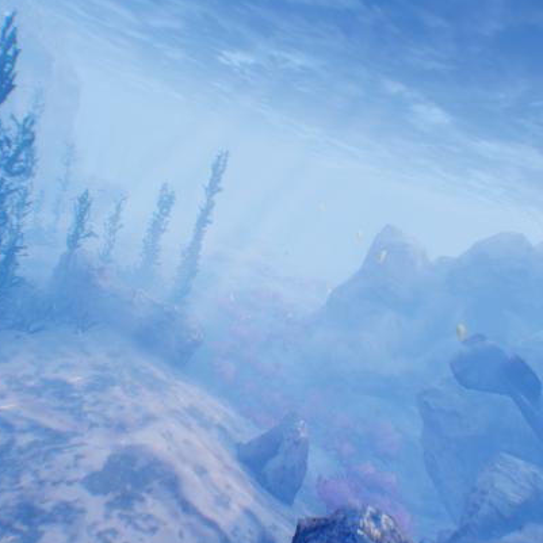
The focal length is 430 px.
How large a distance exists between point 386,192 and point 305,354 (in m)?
55.7

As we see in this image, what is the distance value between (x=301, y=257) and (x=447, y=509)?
39.5 m

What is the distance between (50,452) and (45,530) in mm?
1930

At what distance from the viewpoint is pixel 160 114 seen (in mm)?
73627

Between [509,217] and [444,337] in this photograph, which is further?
[509,217]

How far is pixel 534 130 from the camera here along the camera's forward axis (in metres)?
17.9

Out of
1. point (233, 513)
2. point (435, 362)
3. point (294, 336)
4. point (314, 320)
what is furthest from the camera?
point (314, 320)

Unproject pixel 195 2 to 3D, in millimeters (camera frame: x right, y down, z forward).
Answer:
(-3046, -10923, 16644)

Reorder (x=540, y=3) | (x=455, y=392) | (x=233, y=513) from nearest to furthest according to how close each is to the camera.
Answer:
(x=233, y=513) < (x=540, y=3) < (x=455, y=392)

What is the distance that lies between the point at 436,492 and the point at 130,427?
40.2 feet

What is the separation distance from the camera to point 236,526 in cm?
797

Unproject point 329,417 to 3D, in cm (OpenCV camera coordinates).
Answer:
(255, 620, 1930)

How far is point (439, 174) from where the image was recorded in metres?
36.6

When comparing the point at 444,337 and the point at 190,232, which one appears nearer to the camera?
the point at 444,337

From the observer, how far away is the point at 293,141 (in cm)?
4862

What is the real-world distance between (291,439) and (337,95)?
18.1 m

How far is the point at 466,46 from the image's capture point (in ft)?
41.5

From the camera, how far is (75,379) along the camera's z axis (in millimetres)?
11899

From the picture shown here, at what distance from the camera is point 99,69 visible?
4520 cm

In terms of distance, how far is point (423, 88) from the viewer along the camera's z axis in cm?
1750

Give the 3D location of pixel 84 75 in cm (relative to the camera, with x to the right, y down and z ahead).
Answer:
(-2420, -2569, 5482)

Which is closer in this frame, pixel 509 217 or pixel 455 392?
pixel 455 392

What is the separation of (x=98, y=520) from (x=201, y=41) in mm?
21692
